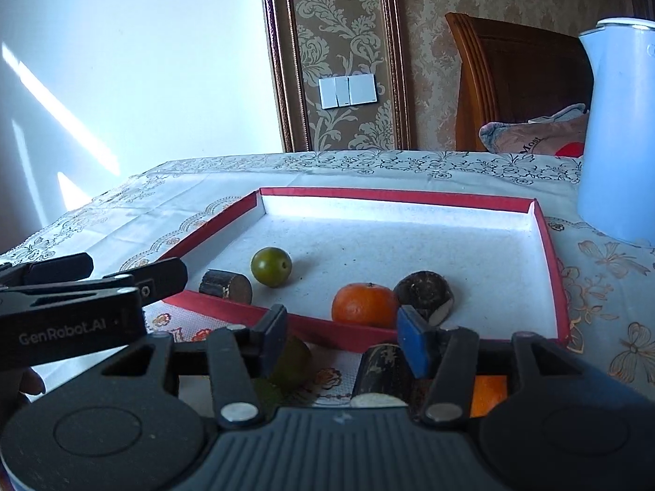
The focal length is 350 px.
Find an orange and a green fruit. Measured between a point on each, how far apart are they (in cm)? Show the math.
Orange: pixel (371, 305), depth: about 20.3 cm
Green fruit: pixel (270, 265), depth: about 27.8 cm
Gap in the image plane: about 7.7 cm
Depth gap = 27.8 - 20.3 = 7.5 cm
Straight-line distance = sqrt(gap in the image plane^2 + depth gap^2) = sqrt(7.7^2 + 7.5^2) = 10.7 cm
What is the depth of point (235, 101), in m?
0.916
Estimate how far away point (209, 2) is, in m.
0.781
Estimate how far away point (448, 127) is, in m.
1.212
